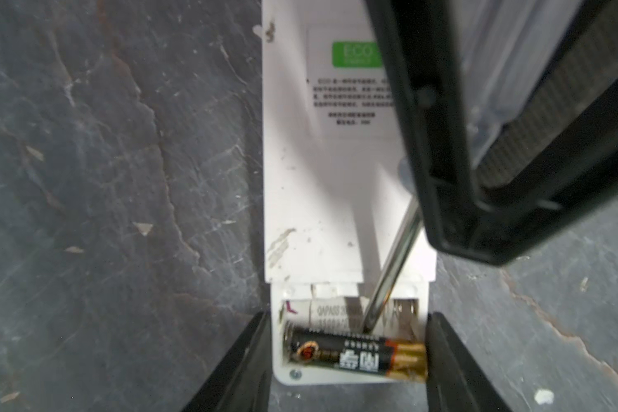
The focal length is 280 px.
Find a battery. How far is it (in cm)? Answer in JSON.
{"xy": [366, 353], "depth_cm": 8.6}
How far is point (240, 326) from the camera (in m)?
0.10
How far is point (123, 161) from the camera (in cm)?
9.6
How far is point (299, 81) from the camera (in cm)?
8.2
